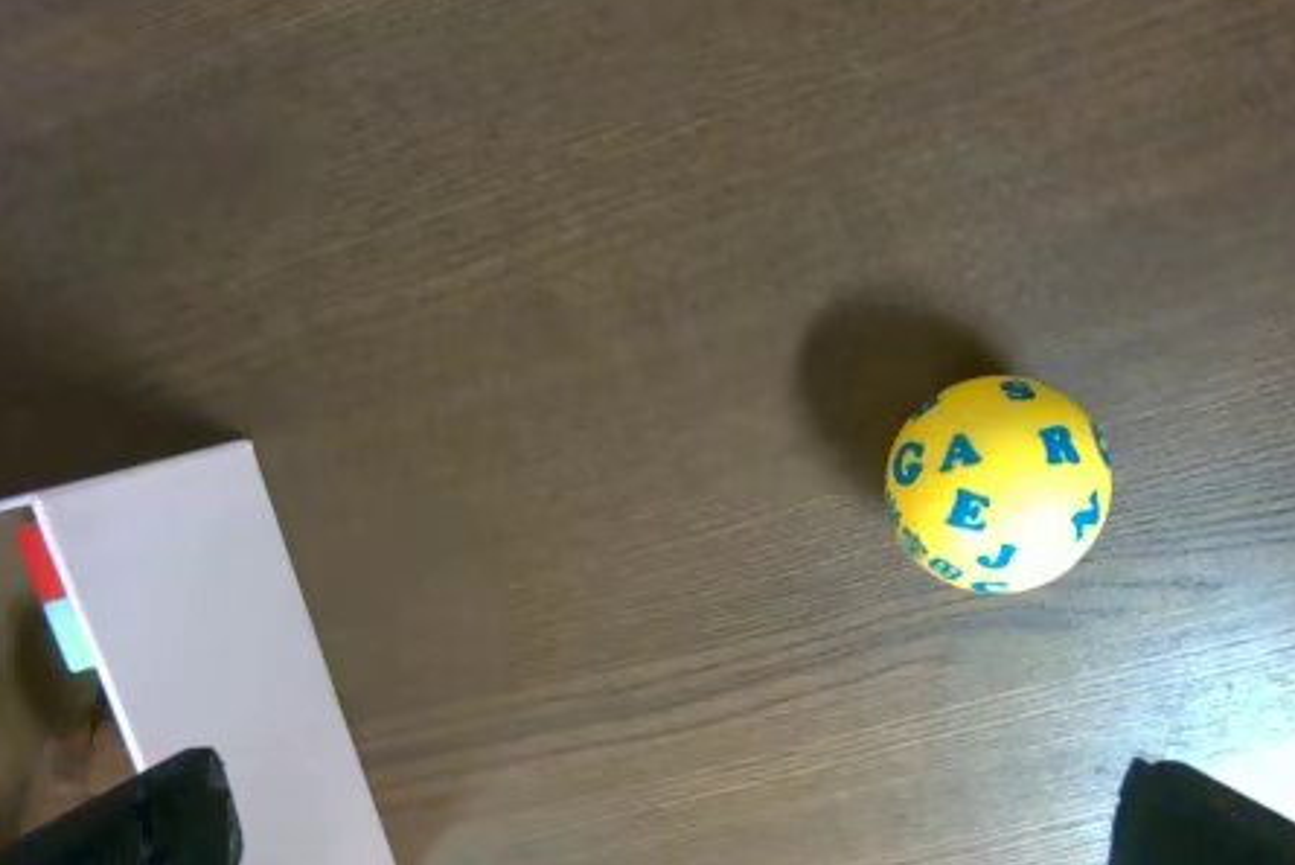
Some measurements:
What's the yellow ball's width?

6.2 centimetres

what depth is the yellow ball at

26.1 centimetres

